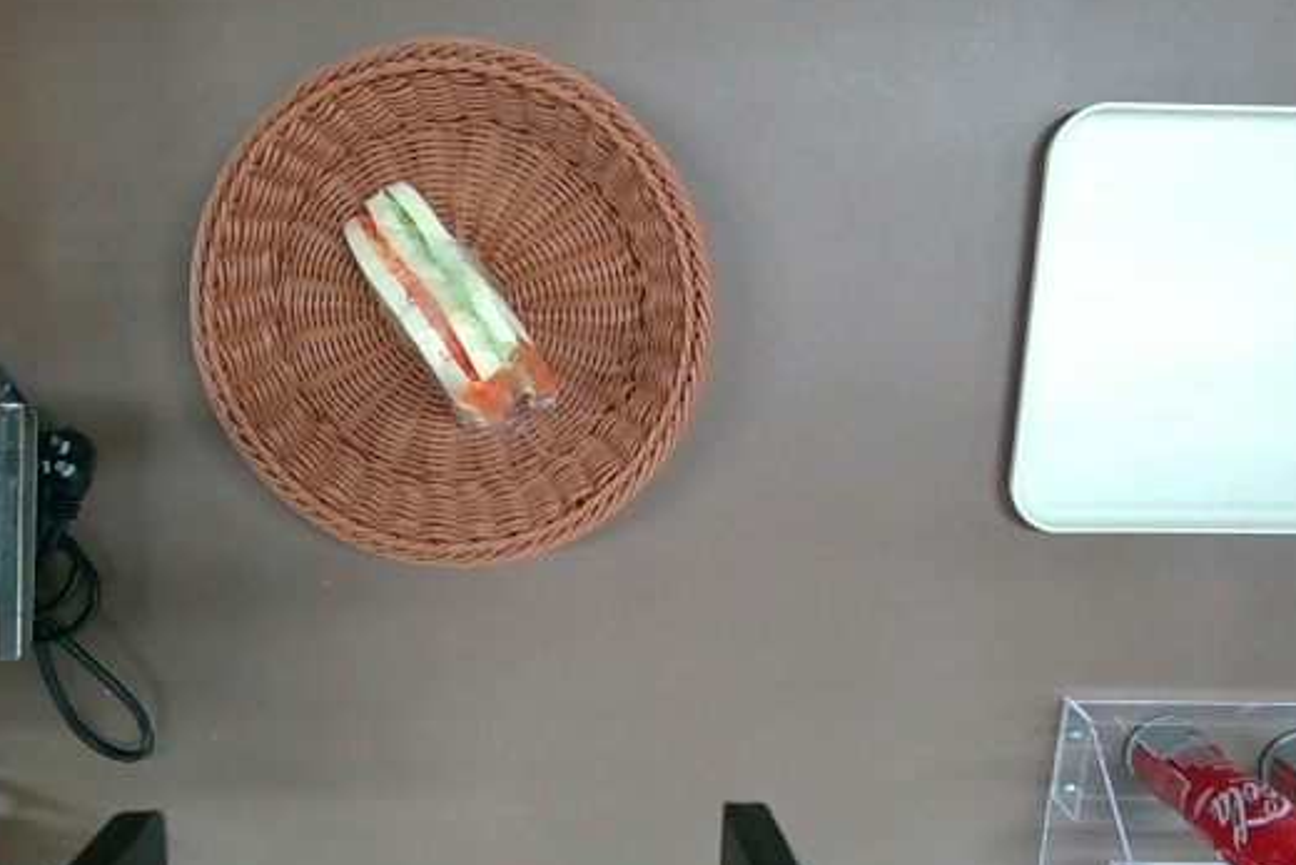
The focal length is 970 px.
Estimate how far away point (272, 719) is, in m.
0.652
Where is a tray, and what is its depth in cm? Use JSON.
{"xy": [1197, 322], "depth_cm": 60.0}
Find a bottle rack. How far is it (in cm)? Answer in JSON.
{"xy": [1095, 833], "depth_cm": 67.7}
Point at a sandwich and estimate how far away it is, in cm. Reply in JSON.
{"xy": [449, 302], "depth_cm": 49.5}
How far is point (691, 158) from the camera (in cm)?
57.8
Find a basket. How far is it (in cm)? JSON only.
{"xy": [292, 425], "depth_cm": 58.2}
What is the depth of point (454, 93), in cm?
53.4
